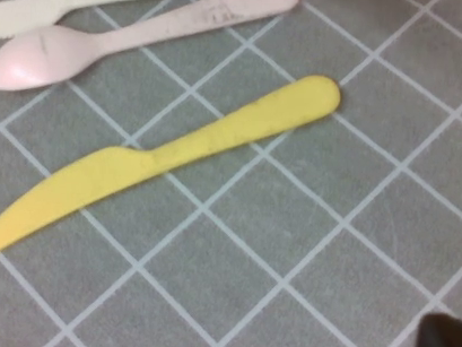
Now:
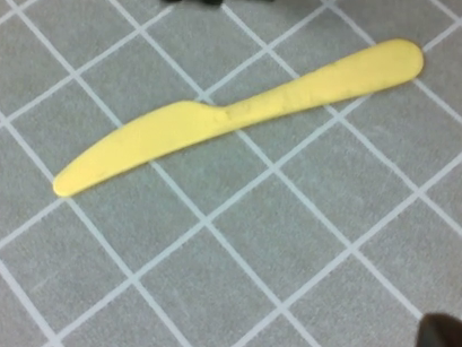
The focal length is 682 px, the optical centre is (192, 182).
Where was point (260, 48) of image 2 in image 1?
[184, 90]
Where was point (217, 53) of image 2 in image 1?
[142, 98]
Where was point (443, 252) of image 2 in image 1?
[370, 281]
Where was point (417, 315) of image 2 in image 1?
[349, 345]
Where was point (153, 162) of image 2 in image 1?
[82, 209]
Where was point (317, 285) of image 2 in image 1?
[251, 322]
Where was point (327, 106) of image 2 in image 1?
[251, 144]
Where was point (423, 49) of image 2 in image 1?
[339, 83]
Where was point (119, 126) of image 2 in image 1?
[47, 175]
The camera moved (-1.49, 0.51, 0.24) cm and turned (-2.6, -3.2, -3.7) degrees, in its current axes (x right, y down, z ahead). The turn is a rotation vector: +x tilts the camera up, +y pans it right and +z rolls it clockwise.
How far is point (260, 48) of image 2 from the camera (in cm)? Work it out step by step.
Match in image 1: (184, 90)
Lens distortion: small
With the camera's turn undone = (184, 90) rotated by (2.6, 3.2, 3.7) degrees = (229, 59)
Parallax in x = 229 - 260 = -31 px
Pixels from centre = 229 - 192 = 37 px
Depth = (focal length * move right - pixels from centre * move ahead) / parallax = (682 * (-1.49) - 37 * 0.24) / (-31) = (-1016.18 - 8.88) / (-31) = -1025.06 / (-31) = 33.1 cm
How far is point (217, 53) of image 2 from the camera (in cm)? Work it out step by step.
Match in image 1: (142, 98)
Lens distortion: small
With the camera's turn undone = (142, 98) rotated by (2.6, 3.2, 3.7) degrees = (186, 65)
Parallax in x = 186 - 217 = -31 px
Pixels from centre = 186 - 192 = -6 px
Depth = (focal length * move right - pixels from centre * move ahead) / parallax = (682 * (-1.49) - (-6) * 0.24) / (-31) = (-1016.18 - (-1.44)) / (-31) = -1014.74 / (-31) = 32.7 cm
